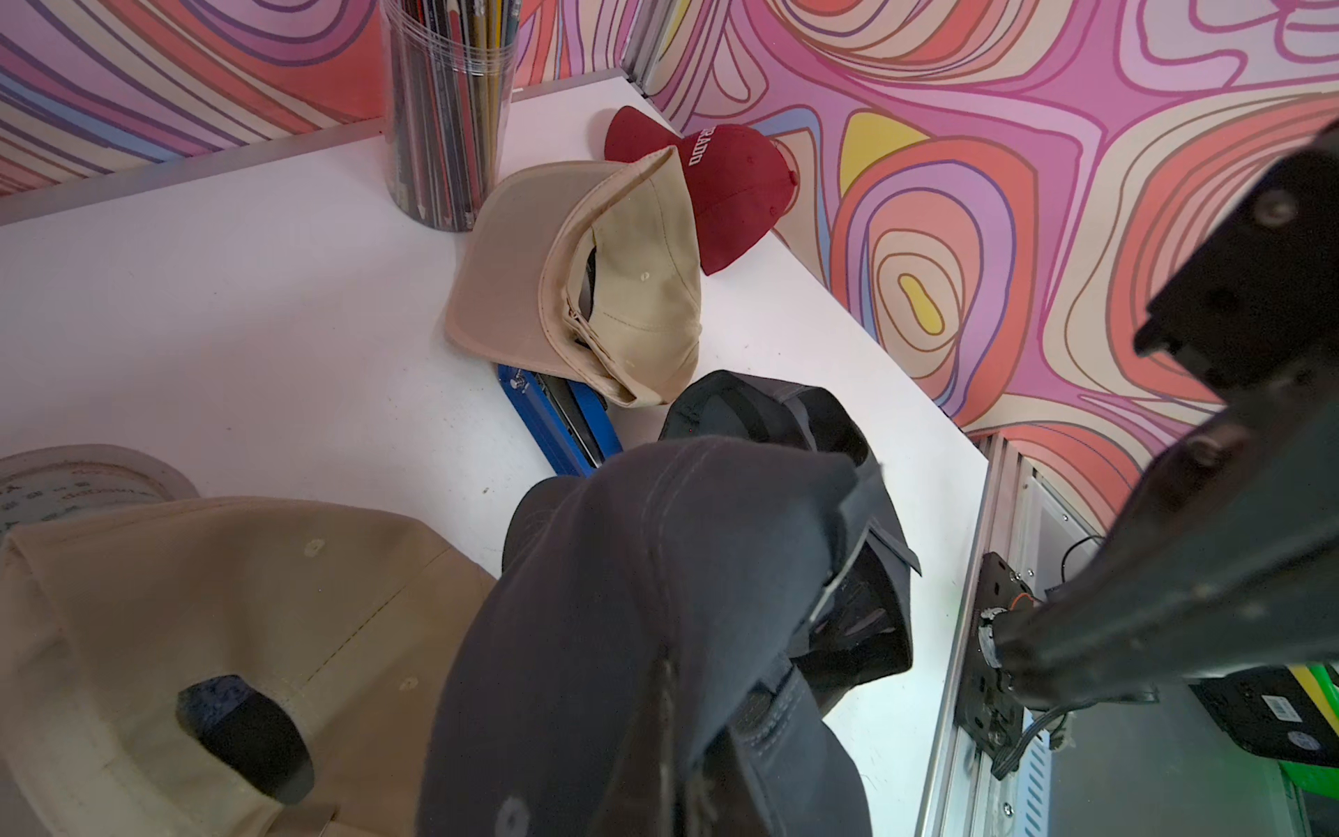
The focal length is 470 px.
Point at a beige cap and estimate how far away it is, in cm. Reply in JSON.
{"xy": [560, 210], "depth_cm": 38.5}
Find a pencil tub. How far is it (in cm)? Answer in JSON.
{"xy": [448, 77], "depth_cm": 30.8}
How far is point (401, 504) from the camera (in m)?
0.305
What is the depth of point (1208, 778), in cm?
53.9
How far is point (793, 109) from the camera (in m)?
0.616
